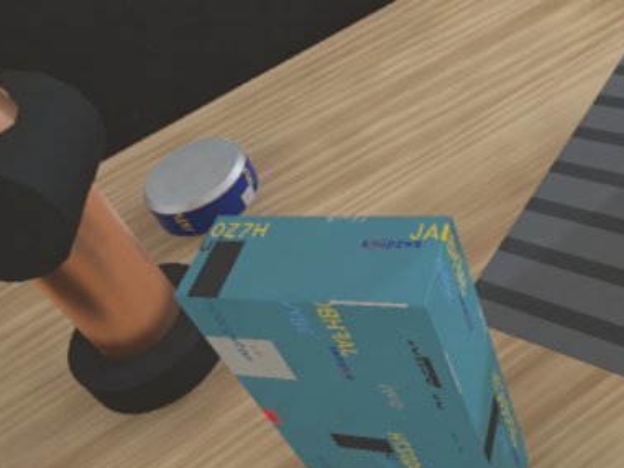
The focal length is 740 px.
[request] Is the can at <201, 186> in excess of 34 inches from the lens? Reply YES or NO.
[reply] NO.
[request] Depth reading at the box at <367, 360> (inches)?
[reply] 10.3
[request] the depth at pixel <601, 161> (inches)?
[reply] 19.1
[request] How far is pixel <56, 206> from me, looking through this camera (inches)?
[reply] 14.4
[request] How far into the scene is pixel <168, 224>, counting from the camera (inches)?
[reply] 22.7
[request] What is the range offset of pixel <112, 344> behind pixel <439, 408> (inches)?
[reply] 7.5
[request] What's the distance between pixel <601, 161> and pixel <439, 408> (inches)?
[reply] 11.3
